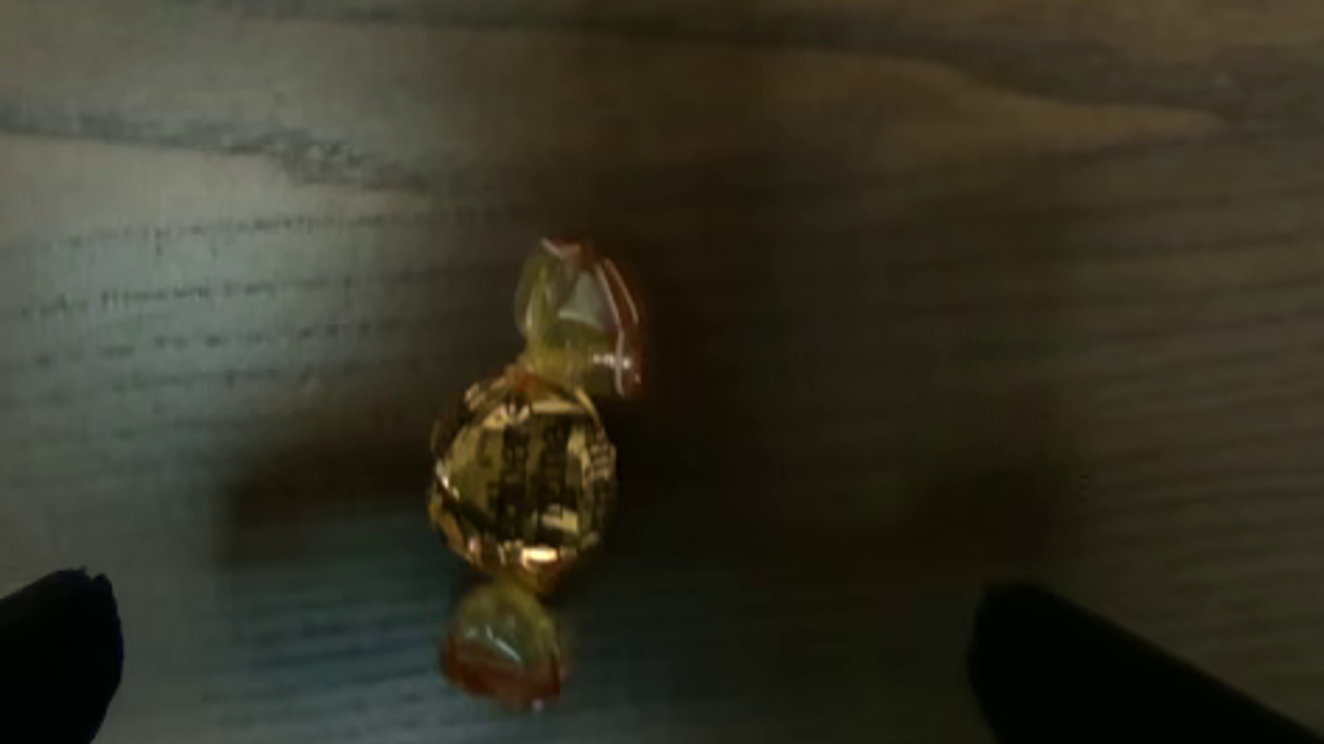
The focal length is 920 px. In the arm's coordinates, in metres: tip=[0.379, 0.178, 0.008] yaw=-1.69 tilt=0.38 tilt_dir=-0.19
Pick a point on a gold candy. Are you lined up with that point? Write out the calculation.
Gold candy: pixel (530, 474)
Going straight down, the gripper lands at: (556, 561)
Offset right in the picture ≈ -0.003 m
Offset up in the picture ≈ 0.010 m
Picture right, in the arm's axes = (cos(yaw), sin(yaw)) = (cos(-1.69), sin(-1.69)) = (-0.119, -0.993)
Picture up, in the arm's axes = (-sin(yaw), cos(yaw)) = (0.993, -0.119)
Move = offset right · picture right + offset up · picture up = -0.003 · (-0.119, -0.993) + 0.010 · (0.993, -0.119) = (0.010, 0.002) m
Goal = tip + move = (0.379, 0.178) + (0.010, 0.002) = (0.389, 0.180) m
Length of the move = √(0.010² + 0.002²) = 0.010 m
Lined up (within 0.02 m)? 0.010 < 0.02, so yes
